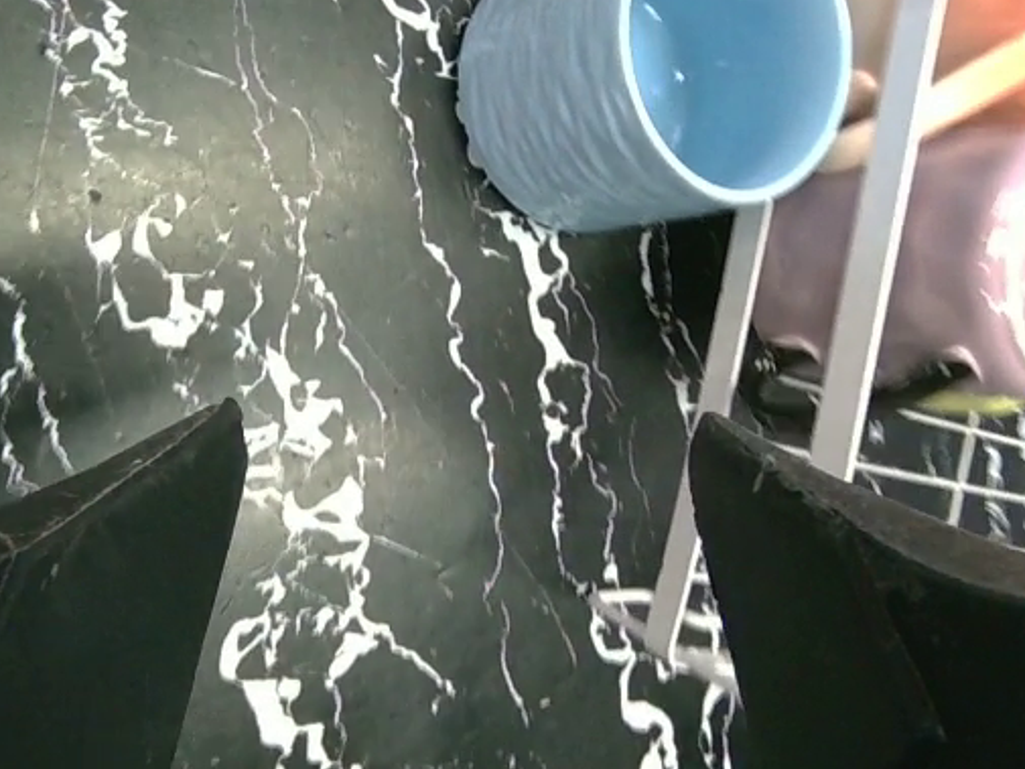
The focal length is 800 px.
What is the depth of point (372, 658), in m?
0.281
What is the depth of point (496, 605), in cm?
30.3
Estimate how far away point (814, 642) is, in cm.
9.3
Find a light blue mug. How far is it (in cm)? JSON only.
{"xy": [656, 67], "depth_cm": 30.5}
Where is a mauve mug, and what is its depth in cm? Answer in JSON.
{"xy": [1017, 260], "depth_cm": 21.5}
